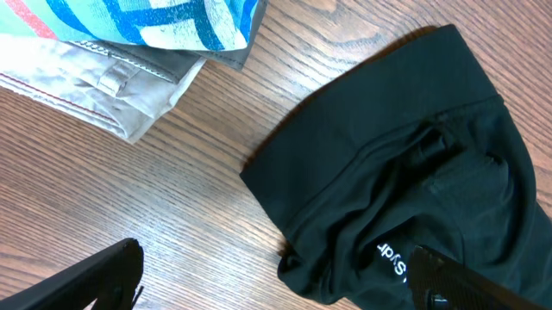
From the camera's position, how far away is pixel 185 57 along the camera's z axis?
0.15 m

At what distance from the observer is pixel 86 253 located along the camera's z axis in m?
0.22

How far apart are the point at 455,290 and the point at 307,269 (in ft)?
0.51

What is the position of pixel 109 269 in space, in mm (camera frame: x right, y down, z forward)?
(-47, 32, 77)

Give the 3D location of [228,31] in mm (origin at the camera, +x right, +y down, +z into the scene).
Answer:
(-21, -54, 122)

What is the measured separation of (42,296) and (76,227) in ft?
0.64

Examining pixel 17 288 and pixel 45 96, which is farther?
pixel 17 288

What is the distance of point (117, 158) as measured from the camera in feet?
0.68

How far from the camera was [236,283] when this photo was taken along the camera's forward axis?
9.63 inches

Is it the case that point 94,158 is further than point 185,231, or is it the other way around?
point 185,231

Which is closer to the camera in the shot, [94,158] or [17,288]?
[94,158]

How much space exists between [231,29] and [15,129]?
0.592 ft

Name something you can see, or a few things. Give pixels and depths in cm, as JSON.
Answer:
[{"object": "blue striped cloth", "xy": [164, 21], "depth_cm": 11.1}, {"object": "pale cloth", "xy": [103, 77], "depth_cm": 15.2}, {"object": "long black shirt", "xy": [414, 155], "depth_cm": 20.6}]

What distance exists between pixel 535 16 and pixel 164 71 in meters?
0.27

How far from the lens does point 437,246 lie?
207mm

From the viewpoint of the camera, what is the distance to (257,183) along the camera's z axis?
0.21 metres

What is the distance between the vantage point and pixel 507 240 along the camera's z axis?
0.21 meters

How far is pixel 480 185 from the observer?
18.9 cm
